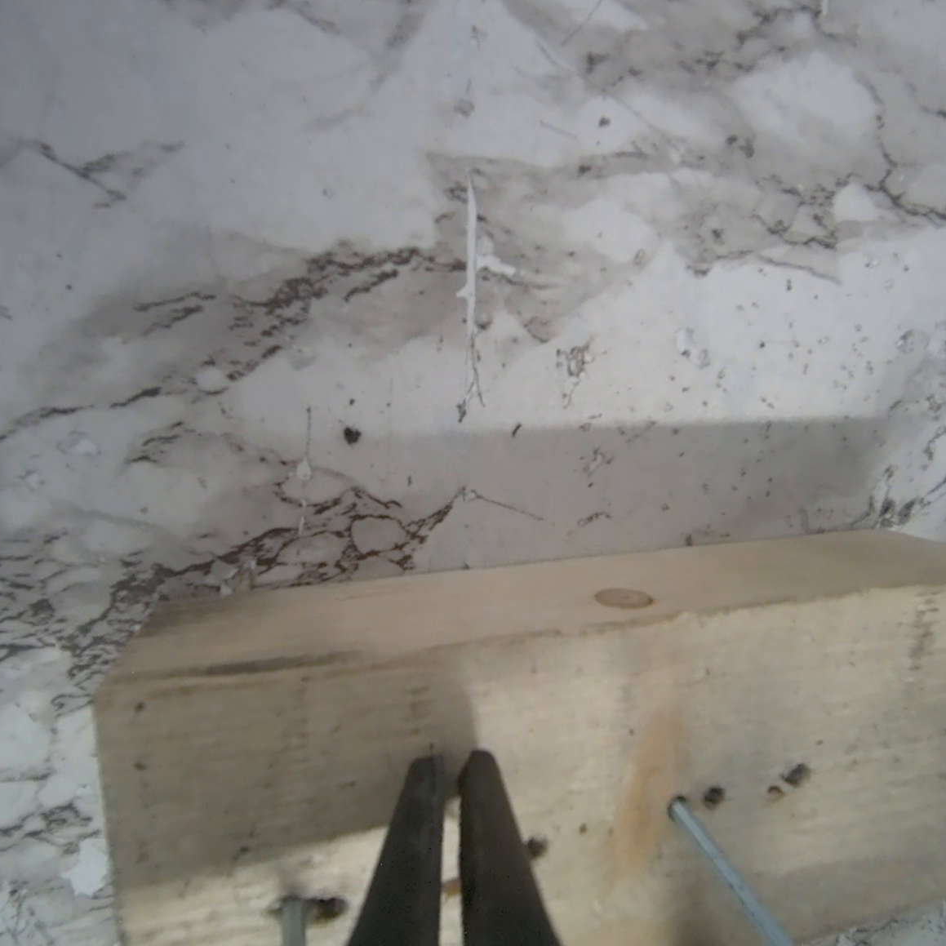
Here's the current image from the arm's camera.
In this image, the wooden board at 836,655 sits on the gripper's right.
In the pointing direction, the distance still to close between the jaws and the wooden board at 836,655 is 14 millimeters.
